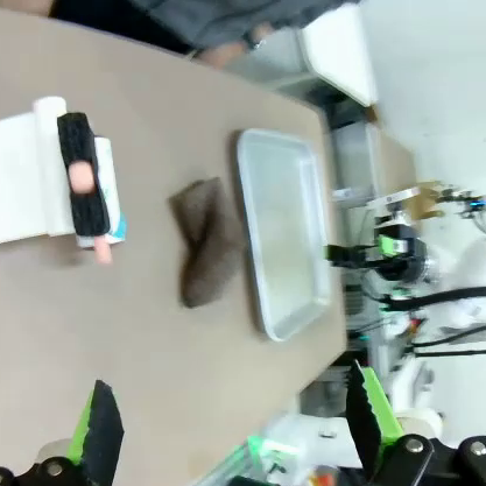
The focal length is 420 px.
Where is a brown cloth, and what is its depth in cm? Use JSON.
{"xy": [208, 218], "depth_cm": 56.4}
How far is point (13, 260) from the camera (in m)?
0.354
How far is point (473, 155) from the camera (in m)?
3.195
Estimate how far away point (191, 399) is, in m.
0.554
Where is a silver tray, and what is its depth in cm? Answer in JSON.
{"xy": [277, 164], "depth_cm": 79.5}
